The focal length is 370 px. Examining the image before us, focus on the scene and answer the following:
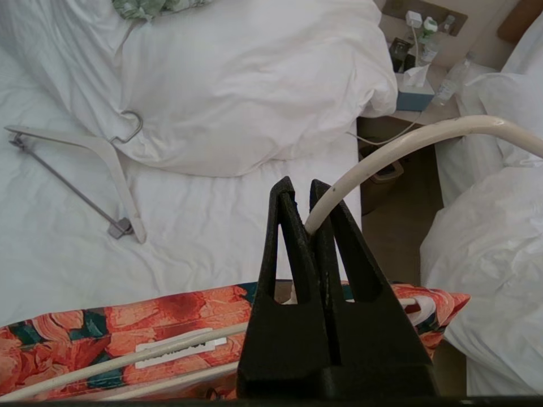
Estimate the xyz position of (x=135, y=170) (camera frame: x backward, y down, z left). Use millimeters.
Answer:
(-923, -83, 340)

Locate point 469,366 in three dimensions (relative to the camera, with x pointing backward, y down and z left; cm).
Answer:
(-106.0, 48.0, -58.0)

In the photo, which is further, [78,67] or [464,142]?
[464,142]

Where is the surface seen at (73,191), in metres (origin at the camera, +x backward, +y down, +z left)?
(-0.862, -0.029, 0.461)

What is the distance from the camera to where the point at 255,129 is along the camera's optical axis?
89.0 centimetres

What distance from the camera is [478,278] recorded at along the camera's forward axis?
1015mm

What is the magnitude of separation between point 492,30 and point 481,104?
1.000 ft

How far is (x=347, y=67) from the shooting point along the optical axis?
0.944 m

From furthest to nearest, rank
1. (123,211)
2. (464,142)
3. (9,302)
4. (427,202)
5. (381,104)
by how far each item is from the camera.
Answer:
(427,202)
(464,142)
(381,104)
(123,211)
(9,302)

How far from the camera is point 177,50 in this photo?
80.1 centimetres

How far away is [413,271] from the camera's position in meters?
1.560

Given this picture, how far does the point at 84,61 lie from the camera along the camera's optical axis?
33.99 inches

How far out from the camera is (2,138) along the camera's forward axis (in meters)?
0.899

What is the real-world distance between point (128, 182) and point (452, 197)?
3.737 ft

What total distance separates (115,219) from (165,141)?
0.705 ft

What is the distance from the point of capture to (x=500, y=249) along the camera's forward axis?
39.04 inches

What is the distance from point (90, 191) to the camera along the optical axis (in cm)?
86.9

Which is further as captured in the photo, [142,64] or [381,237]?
[381,237]

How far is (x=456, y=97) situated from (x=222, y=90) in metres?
1.121

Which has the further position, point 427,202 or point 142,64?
point 427,202

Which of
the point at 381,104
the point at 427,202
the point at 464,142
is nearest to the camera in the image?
the point at 381,104

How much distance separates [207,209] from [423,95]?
0.930 meters

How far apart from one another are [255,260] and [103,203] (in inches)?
14.90
